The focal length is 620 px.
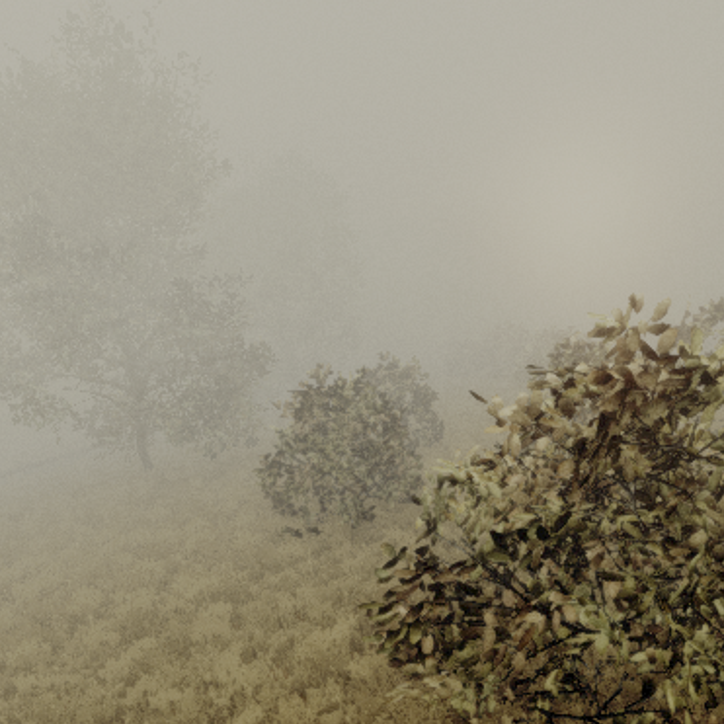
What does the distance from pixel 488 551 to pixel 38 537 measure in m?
18.7

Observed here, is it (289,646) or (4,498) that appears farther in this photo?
(4,498)

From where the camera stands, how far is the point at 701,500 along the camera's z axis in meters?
3.97

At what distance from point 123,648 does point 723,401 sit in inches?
348

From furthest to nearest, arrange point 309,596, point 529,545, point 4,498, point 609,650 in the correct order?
point 4,498
point 309,596
point 609,650
point 529,545

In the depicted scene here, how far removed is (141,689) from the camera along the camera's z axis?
7294 millimetres

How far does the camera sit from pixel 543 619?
409 centimetres

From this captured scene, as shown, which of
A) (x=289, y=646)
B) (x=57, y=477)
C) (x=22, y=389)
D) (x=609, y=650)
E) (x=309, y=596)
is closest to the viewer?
(x=609, y=650)

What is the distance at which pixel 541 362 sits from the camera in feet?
97.6

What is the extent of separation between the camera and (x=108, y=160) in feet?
81.6

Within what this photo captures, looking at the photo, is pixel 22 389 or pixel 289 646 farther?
pixel 22 389

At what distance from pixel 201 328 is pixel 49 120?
8792 millimetres

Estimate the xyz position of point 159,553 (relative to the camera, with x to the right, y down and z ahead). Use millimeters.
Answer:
(-4817, 4595, 14413)

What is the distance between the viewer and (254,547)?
536 inches

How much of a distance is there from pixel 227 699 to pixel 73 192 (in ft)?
79.6

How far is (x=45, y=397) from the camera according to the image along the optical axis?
22.3m

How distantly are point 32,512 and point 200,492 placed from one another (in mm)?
8517

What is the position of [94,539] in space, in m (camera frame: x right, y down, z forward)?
(-7.23, 4.87, 16.52)

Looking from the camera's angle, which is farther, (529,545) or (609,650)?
(609,650)
